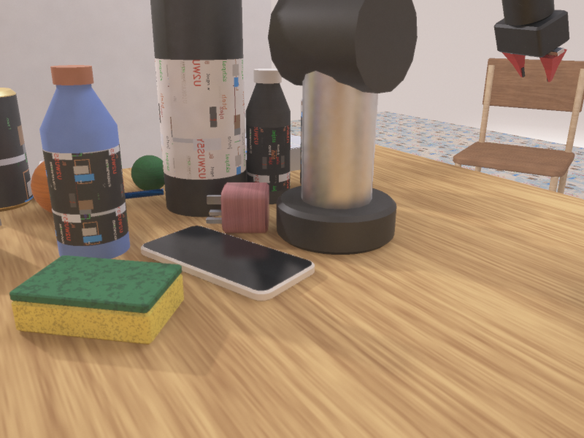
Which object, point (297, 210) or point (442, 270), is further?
point (297, 210)

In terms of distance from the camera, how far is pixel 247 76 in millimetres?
1123

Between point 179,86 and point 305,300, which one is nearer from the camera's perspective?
point 305,300

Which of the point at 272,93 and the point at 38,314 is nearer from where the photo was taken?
the point at 38,314

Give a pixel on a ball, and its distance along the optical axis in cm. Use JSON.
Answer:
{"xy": [148, 173], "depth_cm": 59.6}

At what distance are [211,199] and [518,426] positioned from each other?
329mm

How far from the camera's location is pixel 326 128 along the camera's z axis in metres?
0.434

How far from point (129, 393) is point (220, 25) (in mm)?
343

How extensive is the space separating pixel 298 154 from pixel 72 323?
0.446 metres

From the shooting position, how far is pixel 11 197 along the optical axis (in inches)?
21.56

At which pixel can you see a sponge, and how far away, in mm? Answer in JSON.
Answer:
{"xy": [99, 298], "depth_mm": 315}

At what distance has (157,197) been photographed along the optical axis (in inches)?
23.60

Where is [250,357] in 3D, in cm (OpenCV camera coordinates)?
(-2.4, 8.2, 30.8)

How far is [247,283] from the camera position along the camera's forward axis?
37.9cm

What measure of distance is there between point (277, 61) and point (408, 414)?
305 millimetres

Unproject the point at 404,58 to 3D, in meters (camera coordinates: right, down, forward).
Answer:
(0.092, -0.133, 0.430)

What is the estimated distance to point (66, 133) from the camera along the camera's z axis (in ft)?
1.292

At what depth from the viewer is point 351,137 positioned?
43.5cm

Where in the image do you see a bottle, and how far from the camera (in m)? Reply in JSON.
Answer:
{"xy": [269, 133], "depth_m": 0.551}

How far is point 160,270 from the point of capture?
0.352m
